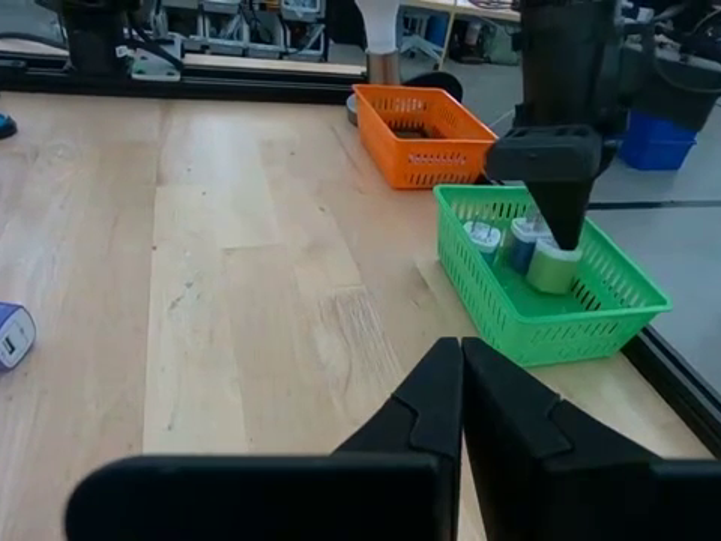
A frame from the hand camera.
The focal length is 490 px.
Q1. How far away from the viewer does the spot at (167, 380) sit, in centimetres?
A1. 27.4

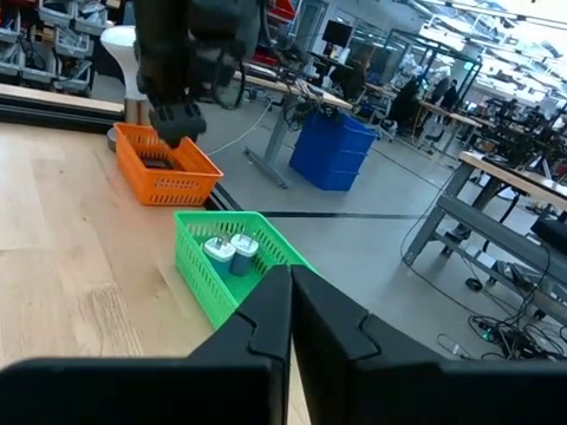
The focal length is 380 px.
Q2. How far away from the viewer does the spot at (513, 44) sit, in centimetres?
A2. 463.4

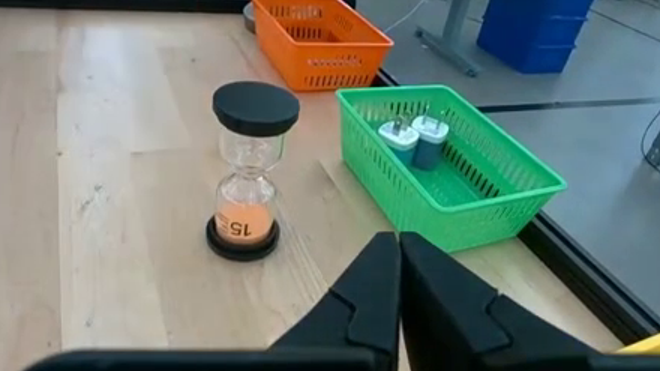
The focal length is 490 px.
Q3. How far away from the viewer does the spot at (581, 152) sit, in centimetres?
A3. 255.3

